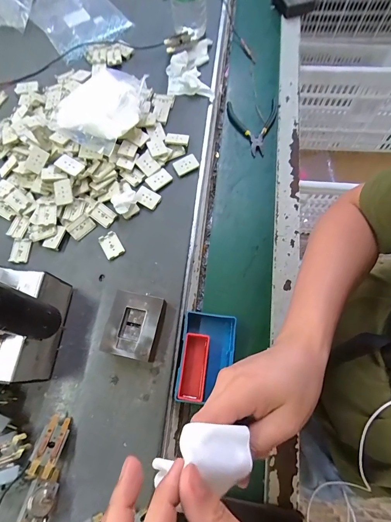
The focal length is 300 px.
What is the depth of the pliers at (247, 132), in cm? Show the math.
Edges: (228, 101), (262, 156)
Physical span across the view ~ 11.8 cm
Span in pixels = sqrt((262 - 228)**2 + (156 - 101)**2) = 65 px
Depth = focal length * physical span / span in pixels = 300 * 11.8 / 65 = 54.5 cm
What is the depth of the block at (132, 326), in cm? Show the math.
Edges: (142, 294), (126, 357)
Physical span across the view ~ 8.6 cm
Span in pixels = sqrt((142 - 126)**2 + (357 - 294)**2) = 65 px
Depth = focal length * physical span / span in pixels = 300 * 8.6 / 65 = 39.7 cm
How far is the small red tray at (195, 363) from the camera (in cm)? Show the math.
Edges: (198, 333), (189, 401)
Physical span across the view ~ 9.1 cm
Span in pixels = sqrt((198 - 189)**2 + (401 - 333)**2) = 69 px
Depth = focal length * physical span / span in pixels = 300 * 9.1 / 69 = 39.6 cm
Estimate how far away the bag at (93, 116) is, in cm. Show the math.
Edges: (116, 69), (84, 145)
Physical span across the view ~ 13.5 cm
Span in pixels = sqrt((116 - 84)**2 + (145 - 69)**2) = 82 px
Depth = focal length * physical span / span in pixels = 300 * 13.5 / 82 = 49.4 cm
